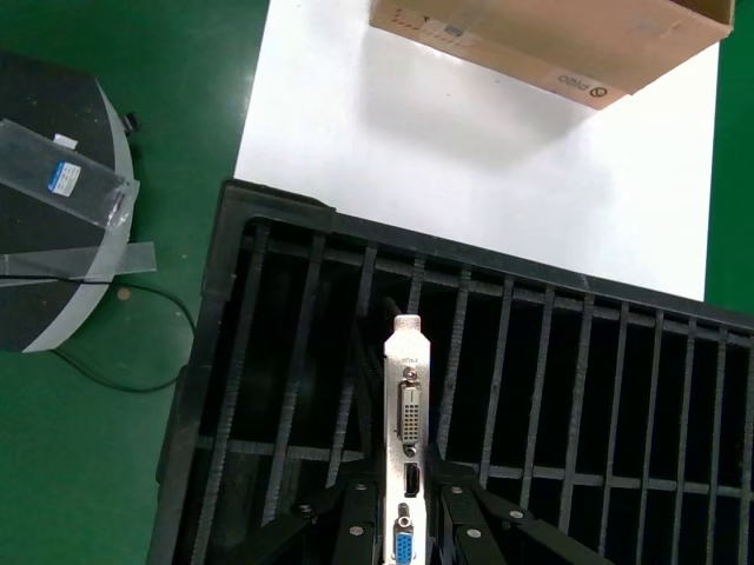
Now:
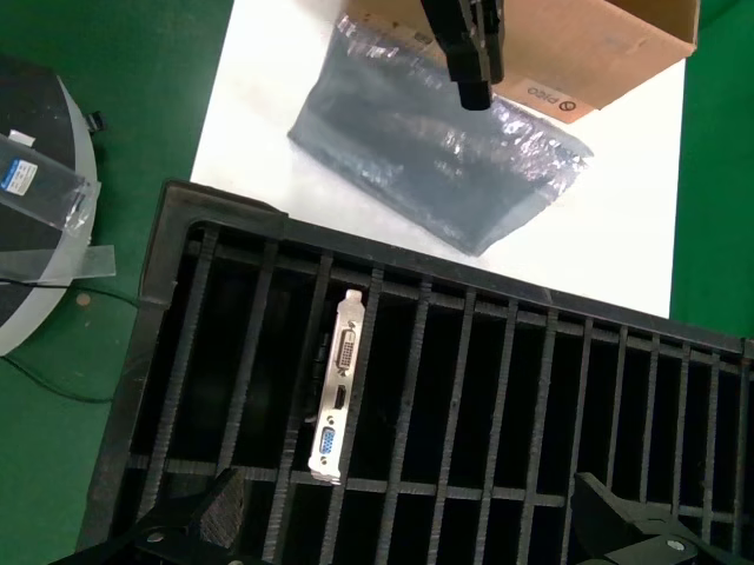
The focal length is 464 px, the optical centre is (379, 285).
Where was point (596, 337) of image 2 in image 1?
[632, 321]
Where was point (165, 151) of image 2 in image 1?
[196, 148]
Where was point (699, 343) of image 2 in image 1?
[736, 326]
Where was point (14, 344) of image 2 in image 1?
[63, 338]
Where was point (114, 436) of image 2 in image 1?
[184, 418]
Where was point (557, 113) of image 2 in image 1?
[588, 100]
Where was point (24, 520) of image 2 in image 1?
[78, 503]
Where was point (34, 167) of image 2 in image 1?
[78, 169]
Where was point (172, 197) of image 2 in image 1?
[229, 196]
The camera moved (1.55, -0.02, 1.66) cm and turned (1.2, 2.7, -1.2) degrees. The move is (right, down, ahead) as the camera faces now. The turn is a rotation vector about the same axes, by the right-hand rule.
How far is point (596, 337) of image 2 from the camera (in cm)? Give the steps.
In image 1: (632, 321)
Lens distortion: small
Corrected for the turn = (632, 321) rotated by (-1.2, -2.7, 1.2) degrees = (604, 335)
Shift in x = 604 - 596 = 8 px, too small to triangulate
Estimated depth ~ 40.1 cm
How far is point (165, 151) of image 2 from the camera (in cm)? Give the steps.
In image 1: (196, 148)
Lens distortion: small
Corrected for the turn = (196, 148) rotated by (-1.2, -2.7, 1.2) degrees = (174, 152)
Shift in x = 174 - 165 = 9 px, too small to triangulate
Estimated depth ~ 109.1 cm
